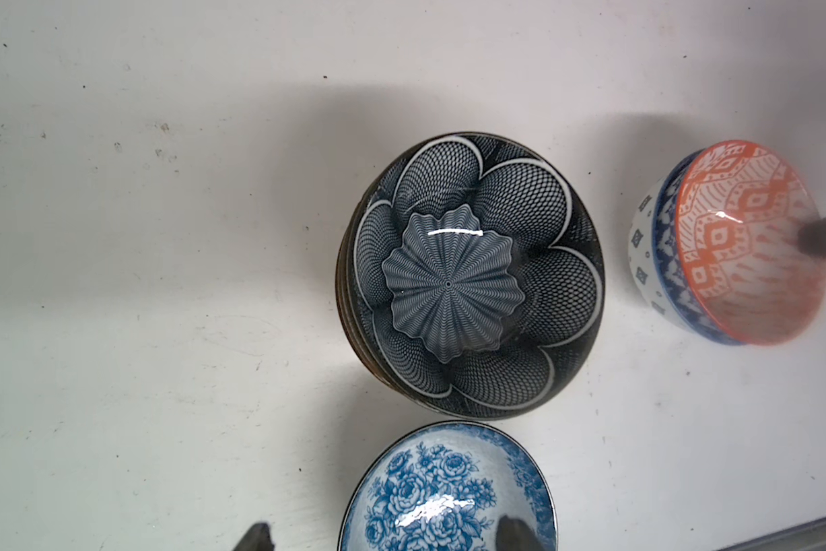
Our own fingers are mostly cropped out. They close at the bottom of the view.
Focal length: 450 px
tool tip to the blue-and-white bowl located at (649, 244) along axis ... 19.4 cm.
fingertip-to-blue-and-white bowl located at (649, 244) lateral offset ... 15.7 cm right.
